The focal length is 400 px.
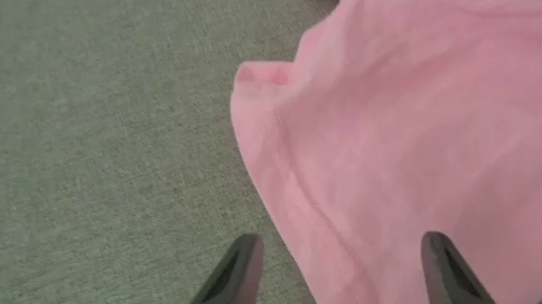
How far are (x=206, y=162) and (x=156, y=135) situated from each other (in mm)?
29

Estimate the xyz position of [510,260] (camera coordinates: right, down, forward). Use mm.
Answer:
(95, 44, 144)

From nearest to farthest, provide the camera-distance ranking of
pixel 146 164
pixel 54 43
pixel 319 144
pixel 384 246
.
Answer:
1. pixel 384 246
2. pixel 319 144
3. pixel 146 164
4. pixel 54 43

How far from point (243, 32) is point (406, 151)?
11.4cm

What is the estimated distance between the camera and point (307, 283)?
0.536 feet

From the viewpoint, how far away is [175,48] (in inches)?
9.09

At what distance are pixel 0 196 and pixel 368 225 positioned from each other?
164mm

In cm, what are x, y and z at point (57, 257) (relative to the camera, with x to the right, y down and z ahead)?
(-8.8, 4.5, 18.5)

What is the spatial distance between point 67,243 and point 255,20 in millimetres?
141

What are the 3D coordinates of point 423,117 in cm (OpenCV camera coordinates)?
(6.6, -1.6, 16.8)

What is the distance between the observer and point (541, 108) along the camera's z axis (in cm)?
15.8

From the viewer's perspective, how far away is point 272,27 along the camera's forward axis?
8.87 inches

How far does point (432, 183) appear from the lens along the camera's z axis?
6.16 inches

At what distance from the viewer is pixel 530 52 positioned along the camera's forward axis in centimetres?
16.8

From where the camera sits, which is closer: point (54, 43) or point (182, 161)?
point (182, 161)

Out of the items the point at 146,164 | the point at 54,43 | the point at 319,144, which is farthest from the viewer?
the point at 54,43

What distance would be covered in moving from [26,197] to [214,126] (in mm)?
87

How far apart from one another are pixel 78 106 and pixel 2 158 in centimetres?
4.1

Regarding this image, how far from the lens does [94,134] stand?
21.2cm

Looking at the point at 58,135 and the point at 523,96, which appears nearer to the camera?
the point at 523,96

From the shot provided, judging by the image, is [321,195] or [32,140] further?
[32,140]

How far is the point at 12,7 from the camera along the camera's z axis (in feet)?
0.86

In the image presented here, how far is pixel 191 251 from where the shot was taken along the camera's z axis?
0.581 ft
